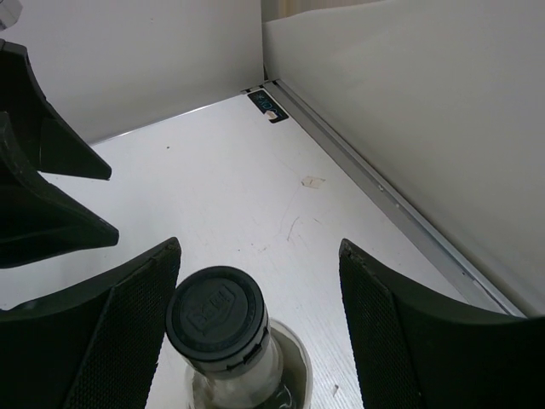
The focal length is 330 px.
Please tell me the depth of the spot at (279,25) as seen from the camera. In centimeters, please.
57.7 cm
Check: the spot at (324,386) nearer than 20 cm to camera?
No
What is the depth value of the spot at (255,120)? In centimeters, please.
58.3 cm
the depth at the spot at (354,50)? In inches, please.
16.7 in
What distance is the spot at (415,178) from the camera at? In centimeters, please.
42.5 cm
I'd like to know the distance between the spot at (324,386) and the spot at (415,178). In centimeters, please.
27.2 cm
